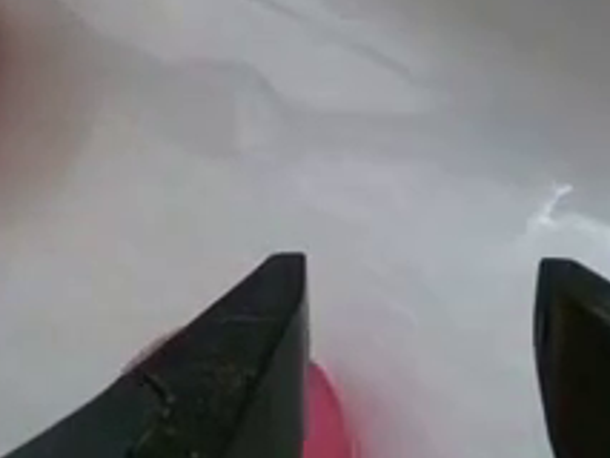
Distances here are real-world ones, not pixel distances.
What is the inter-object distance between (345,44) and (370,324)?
14.7cm

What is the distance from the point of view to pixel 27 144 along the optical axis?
0.535 metres

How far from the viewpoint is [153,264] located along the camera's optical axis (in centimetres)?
48.2

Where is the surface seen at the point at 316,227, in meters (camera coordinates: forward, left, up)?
(0.454, -0.006, 0.002)

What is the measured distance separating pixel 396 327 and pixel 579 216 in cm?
9.6

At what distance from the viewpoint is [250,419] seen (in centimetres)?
7.3

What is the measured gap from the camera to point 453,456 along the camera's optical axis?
0.403 m

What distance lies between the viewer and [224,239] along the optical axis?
470 mm

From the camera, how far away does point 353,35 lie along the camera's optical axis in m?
0.474

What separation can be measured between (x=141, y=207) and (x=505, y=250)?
0.194 meters

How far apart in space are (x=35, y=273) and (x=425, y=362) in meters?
0.222

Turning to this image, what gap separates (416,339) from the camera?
42.2cm

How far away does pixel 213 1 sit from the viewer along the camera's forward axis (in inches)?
20.22

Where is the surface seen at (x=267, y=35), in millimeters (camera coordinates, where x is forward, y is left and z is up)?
(494, 20, 105)

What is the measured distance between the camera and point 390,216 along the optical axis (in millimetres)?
441

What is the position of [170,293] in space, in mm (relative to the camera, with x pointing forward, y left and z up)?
(474, 67, -31)
